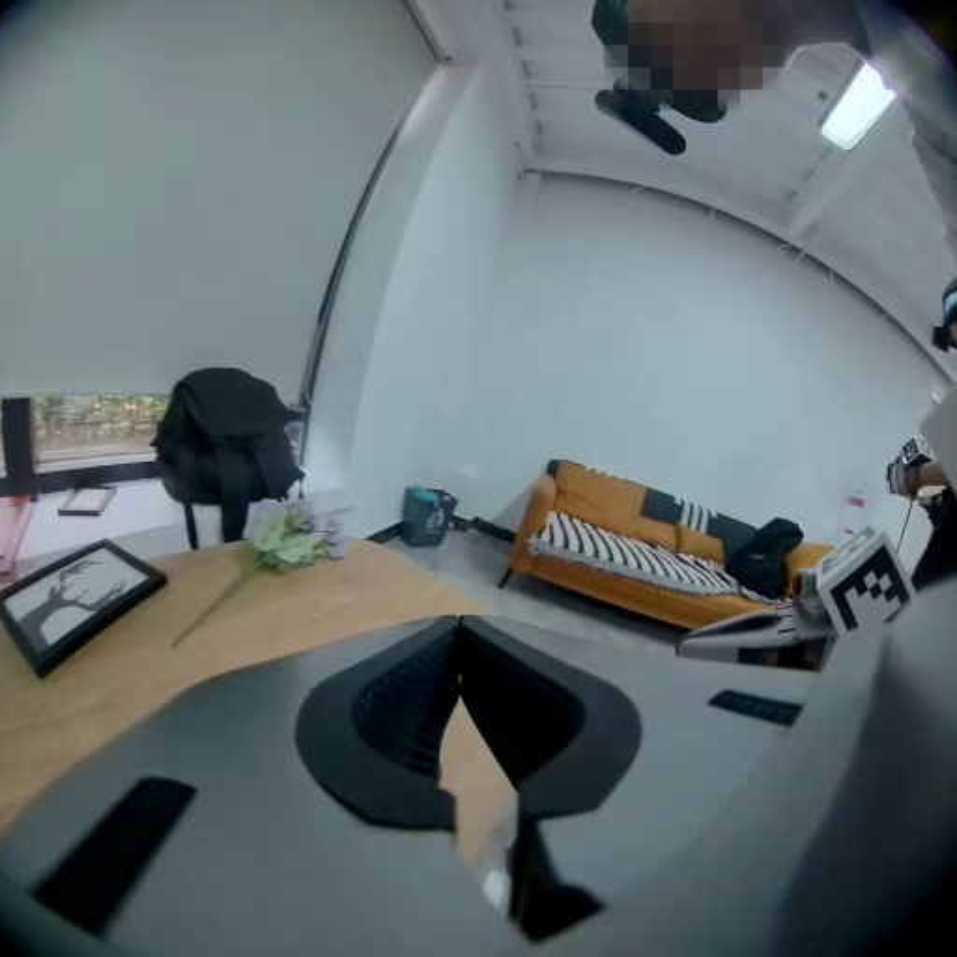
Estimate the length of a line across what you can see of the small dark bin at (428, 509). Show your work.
Physical size ≈ 25.3 cm
Edges: (403, 514), (449, 522)
Apparent size = √((449 − 403)² + (522 − 514)²) = 47 px
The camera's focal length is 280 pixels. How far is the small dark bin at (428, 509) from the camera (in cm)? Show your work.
Depth = focal length × physical size ÷ apparent size = 280 × 25.3 ÷ 47 = 150.7 cm
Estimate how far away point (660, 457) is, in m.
1.480
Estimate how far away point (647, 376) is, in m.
1.449
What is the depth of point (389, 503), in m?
1.369
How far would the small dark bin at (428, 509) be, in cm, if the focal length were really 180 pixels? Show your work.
Depth = focal length × physical size ÷ apparent size = 180 × 25.3 ÷ 47 = 96.9 cm
